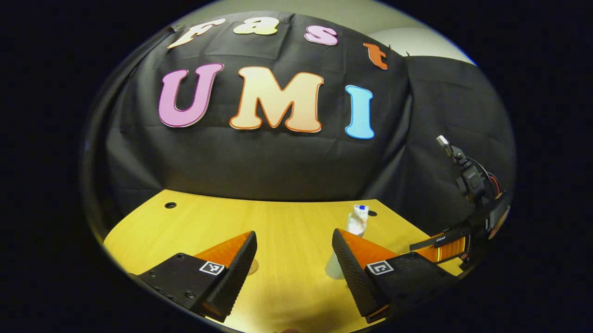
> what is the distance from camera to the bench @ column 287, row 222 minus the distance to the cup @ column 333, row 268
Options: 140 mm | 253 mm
253 mm
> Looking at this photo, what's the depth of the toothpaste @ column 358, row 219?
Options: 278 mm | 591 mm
278 mm
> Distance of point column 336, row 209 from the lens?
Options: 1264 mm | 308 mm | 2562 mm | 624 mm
624 mm
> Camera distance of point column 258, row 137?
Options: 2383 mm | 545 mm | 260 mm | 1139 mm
545 mm
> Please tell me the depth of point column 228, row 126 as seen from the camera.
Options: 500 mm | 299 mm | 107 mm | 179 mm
500 mm
